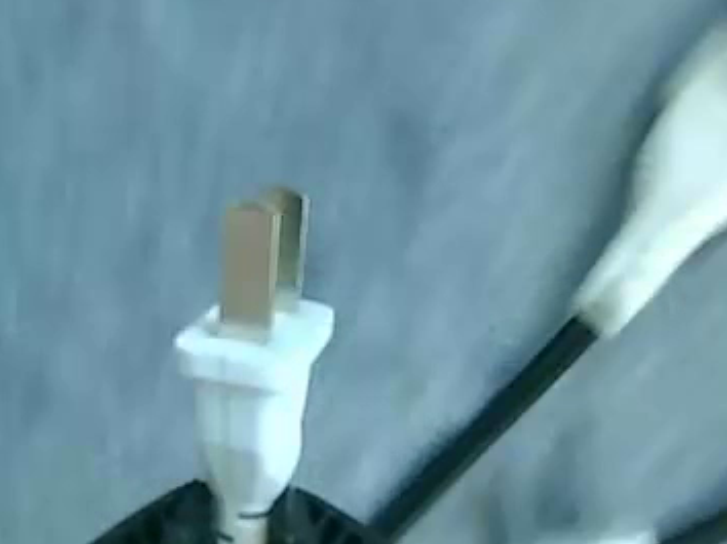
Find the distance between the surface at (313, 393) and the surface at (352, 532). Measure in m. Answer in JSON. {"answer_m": 0.04}
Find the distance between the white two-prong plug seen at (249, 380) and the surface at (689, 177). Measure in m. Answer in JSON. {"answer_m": 0.08}
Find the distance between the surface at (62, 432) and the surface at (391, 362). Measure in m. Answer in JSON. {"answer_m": 0.05}
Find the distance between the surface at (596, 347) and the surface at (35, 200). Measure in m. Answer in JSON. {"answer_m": 0.09}
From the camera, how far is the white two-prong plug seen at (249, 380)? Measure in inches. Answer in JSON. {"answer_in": 4}
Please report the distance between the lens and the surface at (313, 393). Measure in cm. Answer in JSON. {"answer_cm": 15}
